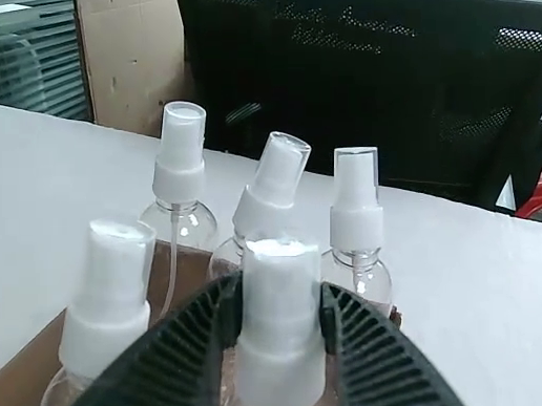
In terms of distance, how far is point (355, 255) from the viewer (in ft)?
0.74

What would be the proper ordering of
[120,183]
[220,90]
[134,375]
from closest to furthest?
[134,375]
[120,183]
[220,90]

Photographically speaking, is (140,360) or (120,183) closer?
(140,360)

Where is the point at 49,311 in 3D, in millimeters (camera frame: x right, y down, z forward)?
(-143, 70, 312)

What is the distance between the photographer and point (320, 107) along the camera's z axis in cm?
60.0

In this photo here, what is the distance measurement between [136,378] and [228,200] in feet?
1.18

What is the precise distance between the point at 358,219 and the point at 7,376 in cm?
17.0

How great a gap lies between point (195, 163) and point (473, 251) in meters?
0.28

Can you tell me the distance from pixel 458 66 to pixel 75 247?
1.393 feet

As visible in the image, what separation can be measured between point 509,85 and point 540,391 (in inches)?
13.85

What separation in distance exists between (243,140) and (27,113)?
0.879ft

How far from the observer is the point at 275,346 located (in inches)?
5.00

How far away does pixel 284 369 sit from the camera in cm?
12.9

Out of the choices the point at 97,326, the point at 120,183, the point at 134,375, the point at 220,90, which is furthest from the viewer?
the point at 220,90

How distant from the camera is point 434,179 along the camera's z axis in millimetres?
627

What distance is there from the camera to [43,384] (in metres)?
0.23

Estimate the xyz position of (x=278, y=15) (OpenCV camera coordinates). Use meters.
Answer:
(0.009, -0.212, 0.542)

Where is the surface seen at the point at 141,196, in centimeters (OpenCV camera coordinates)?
(-12.0, -0.6, 44.4)

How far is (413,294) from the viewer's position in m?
0.36

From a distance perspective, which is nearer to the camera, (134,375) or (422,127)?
(134,375)

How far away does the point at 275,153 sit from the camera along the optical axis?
0.20m

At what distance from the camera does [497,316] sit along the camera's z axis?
0.34 metres
